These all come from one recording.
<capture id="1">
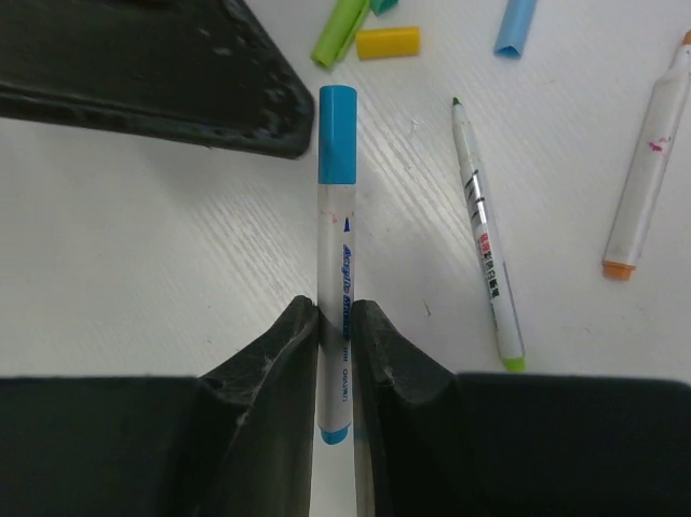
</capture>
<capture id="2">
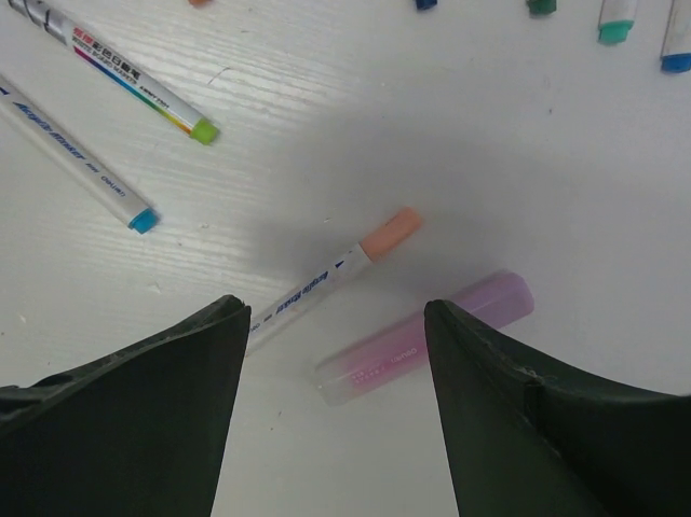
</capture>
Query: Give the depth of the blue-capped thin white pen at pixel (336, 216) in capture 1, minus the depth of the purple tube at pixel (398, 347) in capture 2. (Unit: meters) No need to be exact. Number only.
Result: -0.08
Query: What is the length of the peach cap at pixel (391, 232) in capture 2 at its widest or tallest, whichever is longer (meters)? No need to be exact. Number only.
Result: 0.03
